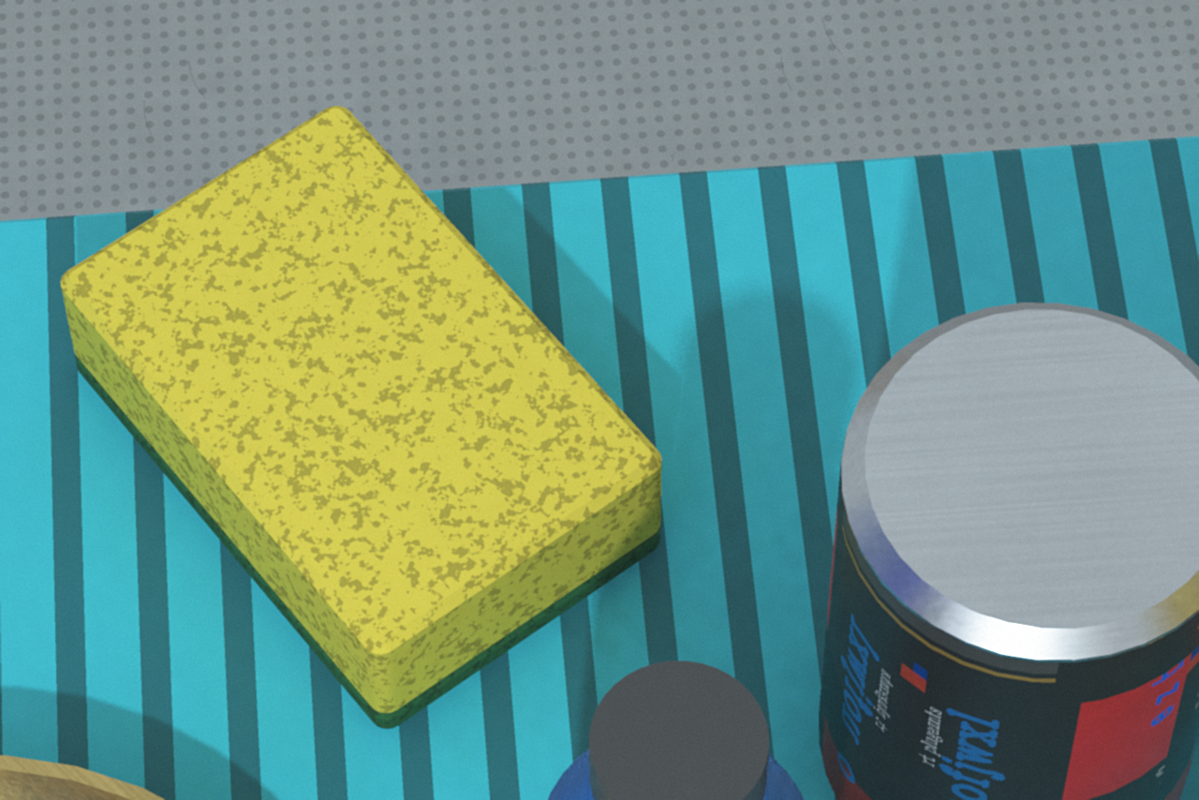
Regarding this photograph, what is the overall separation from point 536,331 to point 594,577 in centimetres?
5.1

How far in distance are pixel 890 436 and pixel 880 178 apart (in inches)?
6.68

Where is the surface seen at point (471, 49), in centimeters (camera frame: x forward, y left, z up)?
(204.8, 5.9, 16.2)

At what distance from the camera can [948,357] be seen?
2.636 ft

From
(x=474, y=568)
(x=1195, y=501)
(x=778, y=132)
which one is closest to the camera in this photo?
(x=1195, y=501)

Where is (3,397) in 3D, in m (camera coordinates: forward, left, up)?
(0.928, 0.125, 0.000)

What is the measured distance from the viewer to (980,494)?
78.9 centimetres

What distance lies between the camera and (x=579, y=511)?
874 millimetres

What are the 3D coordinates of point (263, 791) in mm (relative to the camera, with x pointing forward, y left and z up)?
(881, 67, -78)

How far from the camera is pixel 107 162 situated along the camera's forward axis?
2.02 metres

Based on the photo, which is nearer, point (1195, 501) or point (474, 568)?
point (1195, 501)

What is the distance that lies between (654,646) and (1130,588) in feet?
0.48

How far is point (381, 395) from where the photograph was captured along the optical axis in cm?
88.7

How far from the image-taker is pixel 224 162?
2016mm

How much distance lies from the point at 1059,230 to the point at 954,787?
16.7cm

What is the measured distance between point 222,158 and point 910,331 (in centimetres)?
111.1

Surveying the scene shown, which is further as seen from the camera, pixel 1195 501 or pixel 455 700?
pixel 455 700

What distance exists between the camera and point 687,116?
2.03 metres

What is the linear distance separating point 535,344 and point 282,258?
0.06m

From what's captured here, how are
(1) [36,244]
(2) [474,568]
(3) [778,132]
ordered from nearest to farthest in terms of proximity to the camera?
(2) [474,568] < (1) [36,244] < (3) [778,132]

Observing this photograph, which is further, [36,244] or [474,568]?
[36,244]

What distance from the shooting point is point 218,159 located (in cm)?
201.7

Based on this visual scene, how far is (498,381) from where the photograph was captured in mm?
889
